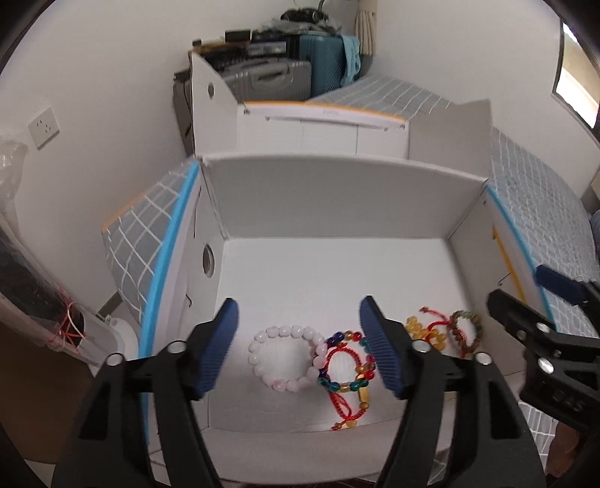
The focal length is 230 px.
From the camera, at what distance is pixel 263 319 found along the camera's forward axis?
22.9 centimetres

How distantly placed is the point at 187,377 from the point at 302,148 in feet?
1.333

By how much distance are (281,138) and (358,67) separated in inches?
32.72

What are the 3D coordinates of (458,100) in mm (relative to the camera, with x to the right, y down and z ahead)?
(793, -726, 766)

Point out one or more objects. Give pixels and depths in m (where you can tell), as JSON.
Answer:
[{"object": "white open box", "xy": [338, 199], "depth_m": 0.239}, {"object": "pale pink bead bracelet", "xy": [287, 357]}]

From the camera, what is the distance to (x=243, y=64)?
54.0cm

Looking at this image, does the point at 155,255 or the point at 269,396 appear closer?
the point at 269,396

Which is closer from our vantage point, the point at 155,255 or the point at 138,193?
the point at 155,255

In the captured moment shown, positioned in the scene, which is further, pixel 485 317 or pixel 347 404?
pixel 485 317

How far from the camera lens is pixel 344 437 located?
6.27 inches

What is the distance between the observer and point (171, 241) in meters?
0.138

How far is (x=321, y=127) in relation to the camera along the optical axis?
0.389m

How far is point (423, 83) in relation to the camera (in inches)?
32.50

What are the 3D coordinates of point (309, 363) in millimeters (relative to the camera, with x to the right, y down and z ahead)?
(10, 113, 203)

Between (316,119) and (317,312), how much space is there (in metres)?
0.341

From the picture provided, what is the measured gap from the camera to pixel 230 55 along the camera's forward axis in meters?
0.523

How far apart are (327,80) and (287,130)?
610 mm

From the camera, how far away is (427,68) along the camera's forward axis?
75.3 cm
